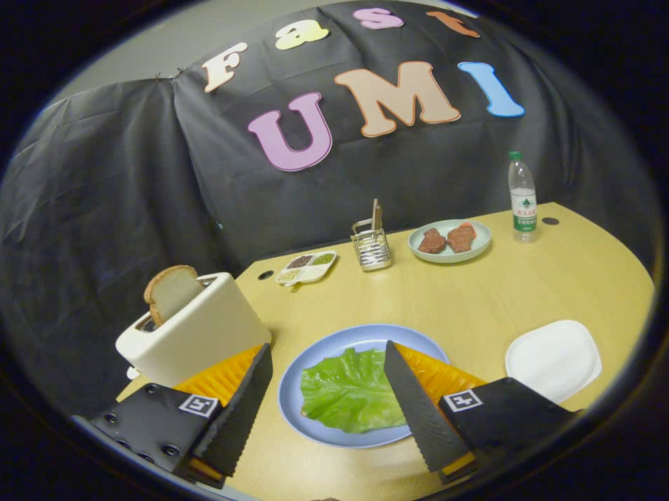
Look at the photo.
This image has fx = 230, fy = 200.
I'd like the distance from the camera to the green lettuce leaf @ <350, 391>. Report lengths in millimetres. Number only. 217
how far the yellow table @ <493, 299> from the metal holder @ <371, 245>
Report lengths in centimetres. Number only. 30.8
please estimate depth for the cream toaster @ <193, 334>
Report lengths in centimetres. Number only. 23.0
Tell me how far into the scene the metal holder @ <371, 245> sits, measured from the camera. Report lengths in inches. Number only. 21.0
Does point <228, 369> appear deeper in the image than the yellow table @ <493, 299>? No.
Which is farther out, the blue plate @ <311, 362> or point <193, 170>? point <193, 170>
